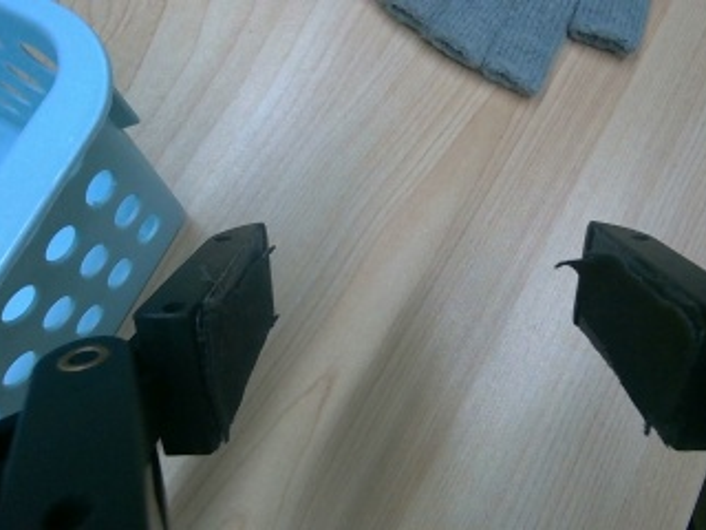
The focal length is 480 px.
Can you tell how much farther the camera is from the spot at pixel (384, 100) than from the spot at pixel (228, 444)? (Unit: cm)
Around 3.0 cm.
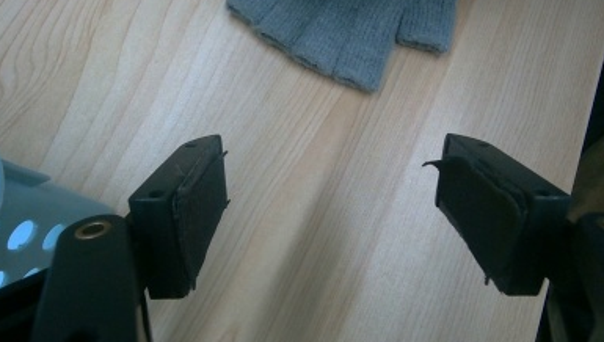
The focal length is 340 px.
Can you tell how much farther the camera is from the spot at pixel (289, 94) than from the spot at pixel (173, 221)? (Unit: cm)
Around 10.2 cm.
